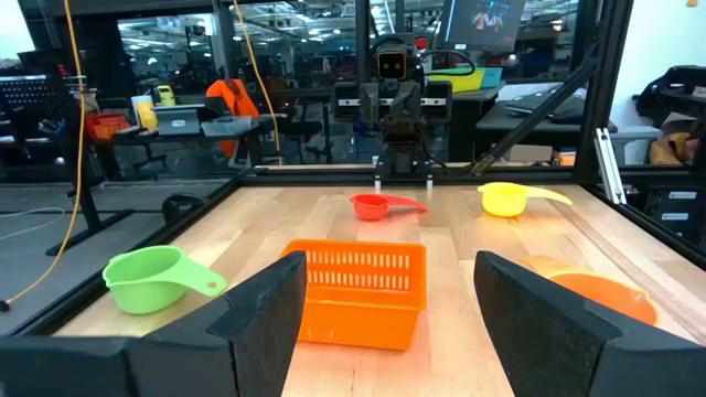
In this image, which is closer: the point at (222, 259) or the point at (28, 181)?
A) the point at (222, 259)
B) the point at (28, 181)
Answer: A) the point at (222, 259)
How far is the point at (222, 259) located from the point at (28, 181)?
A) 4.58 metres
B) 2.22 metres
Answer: A) 4.58 metres
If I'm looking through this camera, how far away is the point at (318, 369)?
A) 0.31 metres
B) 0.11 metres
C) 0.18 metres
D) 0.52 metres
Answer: A) 0.31 metres
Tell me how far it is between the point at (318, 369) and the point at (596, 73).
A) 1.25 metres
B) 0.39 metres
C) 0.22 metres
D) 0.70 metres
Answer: D) 0.70 metres
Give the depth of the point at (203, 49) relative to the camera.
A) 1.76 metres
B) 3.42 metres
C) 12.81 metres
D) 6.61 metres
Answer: B) 3.42 metres
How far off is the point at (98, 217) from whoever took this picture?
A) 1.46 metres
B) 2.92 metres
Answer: B) 2.92 metres
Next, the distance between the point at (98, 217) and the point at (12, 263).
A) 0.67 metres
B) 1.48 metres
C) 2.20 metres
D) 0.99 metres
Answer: A) 0.67 metres
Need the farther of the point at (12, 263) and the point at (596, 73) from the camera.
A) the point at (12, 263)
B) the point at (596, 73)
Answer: A) the point at (12, 263)
